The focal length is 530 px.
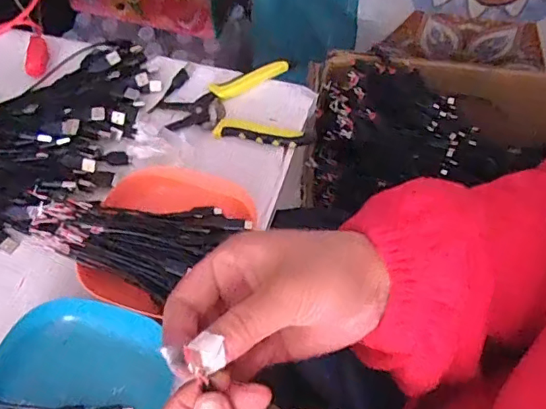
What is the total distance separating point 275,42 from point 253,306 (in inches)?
25.22

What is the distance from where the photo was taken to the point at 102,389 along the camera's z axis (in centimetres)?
40.2

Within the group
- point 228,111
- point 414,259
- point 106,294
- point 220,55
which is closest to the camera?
point 414,259

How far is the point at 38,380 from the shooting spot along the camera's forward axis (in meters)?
0.398

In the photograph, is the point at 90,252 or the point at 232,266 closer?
the point at 232,266

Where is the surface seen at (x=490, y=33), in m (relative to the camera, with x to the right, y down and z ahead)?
(0.305, -0.240, 0.745)

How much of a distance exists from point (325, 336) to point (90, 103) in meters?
0.381

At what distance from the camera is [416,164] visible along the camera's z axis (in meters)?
0.589

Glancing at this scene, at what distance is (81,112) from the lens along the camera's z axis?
1.754 ft

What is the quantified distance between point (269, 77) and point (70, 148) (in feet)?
0.714

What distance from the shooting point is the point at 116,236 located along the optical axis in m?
0.440

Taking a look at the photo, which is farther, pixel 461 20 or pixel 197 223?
pixel 461 20

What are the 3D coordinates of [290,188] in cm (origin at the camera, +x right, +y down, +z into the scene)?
(2.3, -2.1, 67.2)

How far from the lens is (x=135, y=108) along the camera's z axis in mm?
554

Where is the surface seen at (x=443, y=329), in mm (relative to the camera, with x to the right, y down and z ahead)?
(90, 66, 278)

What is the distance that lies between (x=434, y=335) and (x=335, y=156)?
34.8cm

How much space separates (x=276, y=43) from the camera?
0.823 metres

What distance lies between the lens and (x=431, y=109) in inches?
24.52

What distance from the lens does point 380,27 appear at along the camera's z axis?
2.557ft

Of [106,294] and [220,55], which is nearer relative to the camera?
[106,294]

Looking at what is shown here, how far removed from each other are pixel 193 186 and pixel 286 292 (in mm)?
243

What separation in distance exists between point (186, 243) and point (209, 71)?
22.8 centimetres

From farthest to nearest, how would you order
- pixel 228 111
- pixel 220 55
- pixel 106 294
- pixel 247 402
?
pixel 220 55
pixel 228 111
pixel 106 294
pixel 247 402
